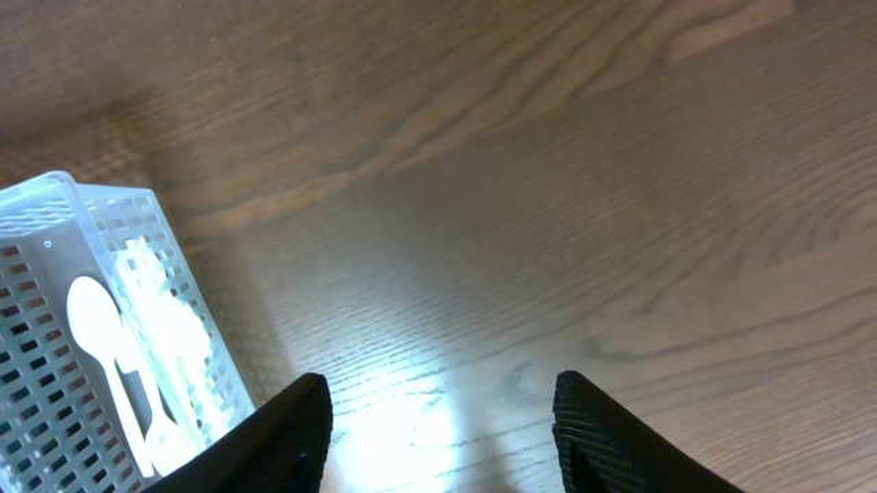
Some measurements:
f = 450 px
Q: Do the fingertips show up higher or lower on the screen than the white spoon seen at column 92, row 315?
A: lower
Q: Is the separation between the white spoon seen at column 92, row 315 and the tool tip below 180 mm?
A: no
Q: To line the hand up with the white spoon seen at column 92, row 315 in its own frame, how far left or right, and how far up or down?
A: 264 mm to the left, 119 mm down
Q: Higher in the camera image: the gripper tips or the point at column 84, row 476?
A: the gripper tips
